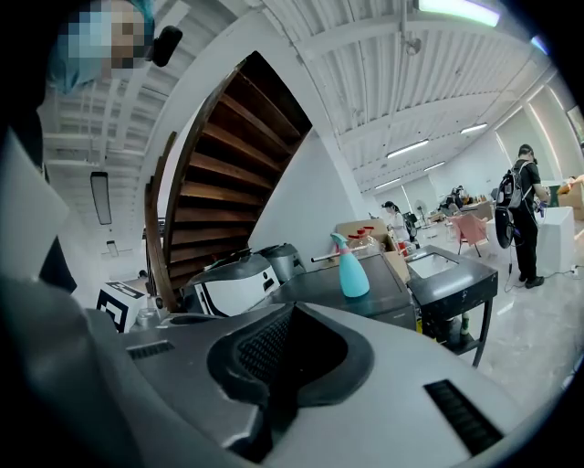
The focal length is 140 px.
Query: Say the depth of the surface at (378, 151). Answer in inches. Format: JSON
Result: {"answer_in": 112.8}
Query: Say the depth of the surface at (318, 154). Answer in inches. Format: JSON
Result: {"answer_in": 67.9}
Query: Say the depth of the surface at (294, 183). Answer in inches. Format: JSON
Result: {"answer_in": 72.7}
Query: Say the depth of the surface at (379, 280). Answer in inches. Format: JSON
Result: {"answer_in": 15.9}
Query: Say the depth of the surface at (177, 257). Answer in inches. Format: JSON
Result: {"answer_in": 51.3}
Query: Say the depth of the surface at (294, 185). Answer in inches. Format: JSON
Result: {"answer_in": 72.8}
